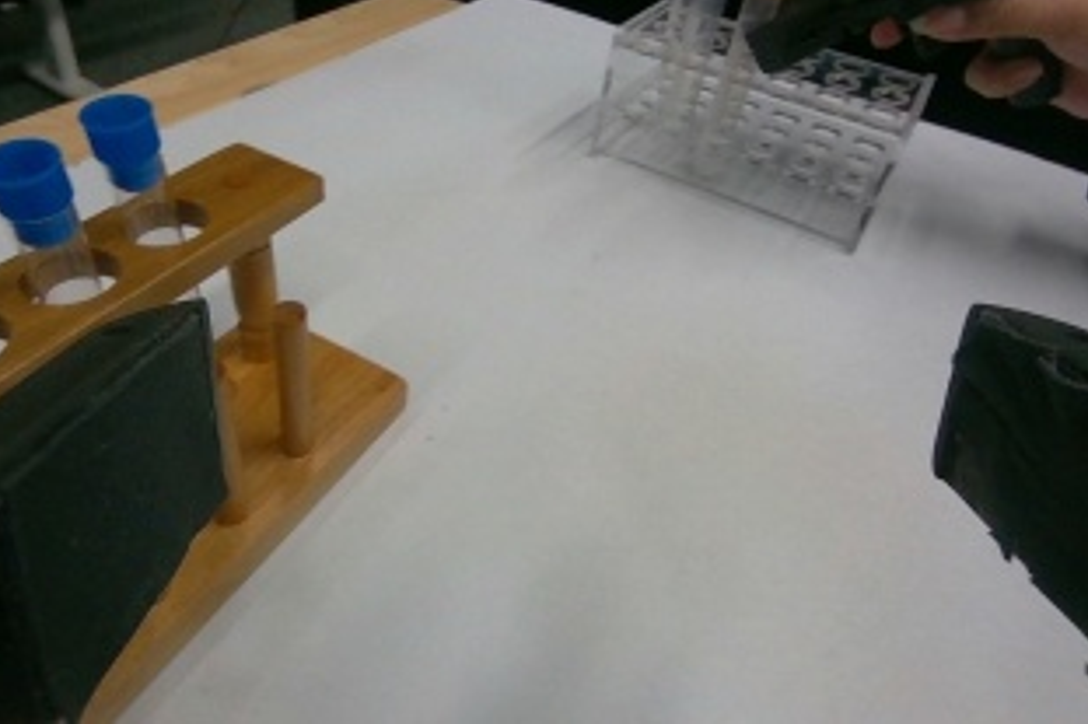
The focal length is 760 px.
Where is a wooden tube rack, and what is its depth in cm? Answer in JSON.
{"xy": [292, 417], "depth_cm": 22.6}
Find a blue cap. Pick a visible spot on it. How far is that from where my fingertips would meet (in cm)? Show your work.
Where the fingertips would meet: at (572, 356), depth ≈ 11.4 cm
Blue cap: at (117, 120), depth ≈ 17.5 cm
Forward = object depth − fingertip depth = 17.5 − 11.4 = 6.1 cm
Right of the fingertips ≈ -10.0 cm
Down from the fingertips ≈ -5.0 cm
Distance = √(forward² + right² + down²) = √(6.1² + (-10.0)² + (-5.0)²) = 12.7 cm
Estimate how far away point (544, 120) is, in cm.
47.0
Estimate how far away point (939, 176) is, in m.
0.471
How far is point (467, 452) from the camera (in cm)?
26.5
